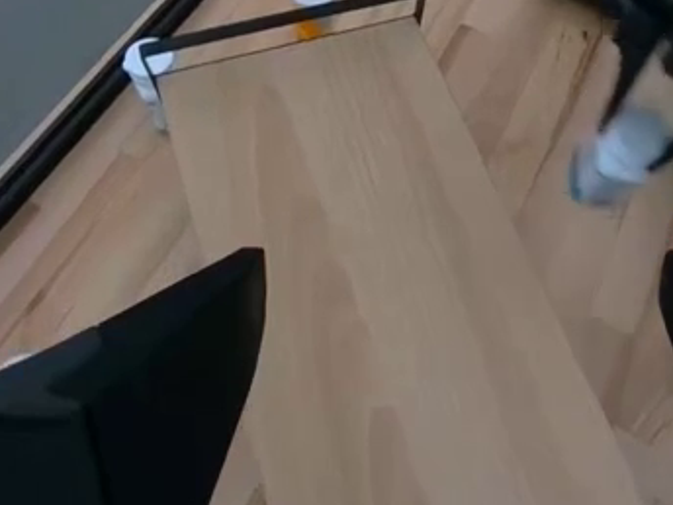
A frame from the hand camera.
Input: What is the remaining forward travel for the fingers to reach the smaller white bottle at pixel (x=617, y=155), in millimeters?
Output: 275 millimeters
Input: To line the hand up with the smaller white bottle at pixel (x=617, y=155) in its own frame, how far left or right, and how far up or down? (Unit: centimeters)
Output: 11.1 centimeters right; 6.7 centimeters down
